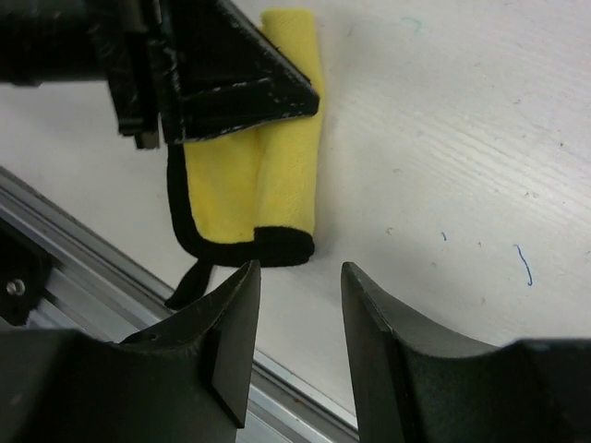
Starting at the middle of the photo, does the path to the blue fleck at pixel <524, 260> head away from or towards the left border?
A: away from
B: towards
A
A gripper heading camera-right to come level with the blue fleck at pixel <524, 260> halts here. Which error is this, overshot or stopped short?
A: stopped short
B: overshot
A
